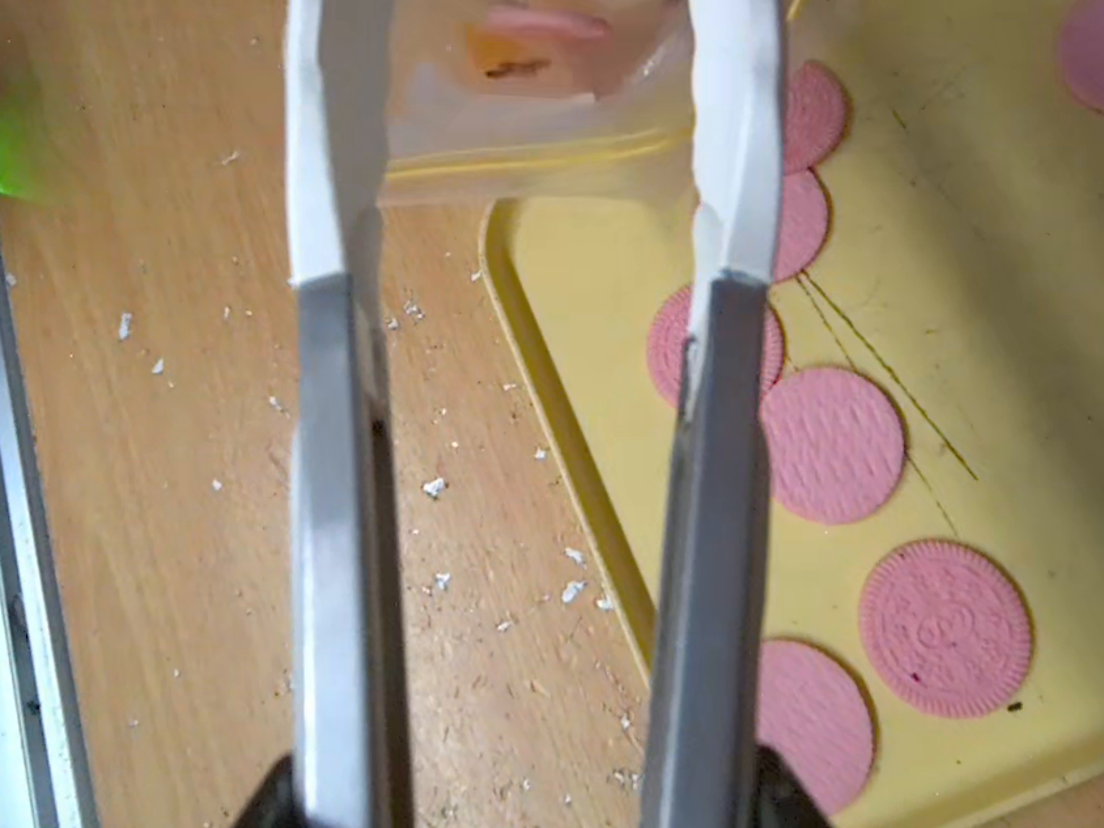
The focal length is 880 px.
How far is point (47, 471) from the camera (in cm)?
34.9
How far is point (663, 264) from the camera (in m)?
0.29
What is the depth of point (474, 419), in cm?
30.2
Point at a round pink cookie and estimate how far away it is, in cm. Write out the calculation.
Pixel: (946, 616)
Edges: (889, 686), (1003, 572)
Apparent size = √((1003 - 889)² + (686 - 572)²) = 161 px
True size ≈ 4.2 cm
Depth = focal length × true size / apparent size = 880 × 4.2 / 161 = 23.0 cm
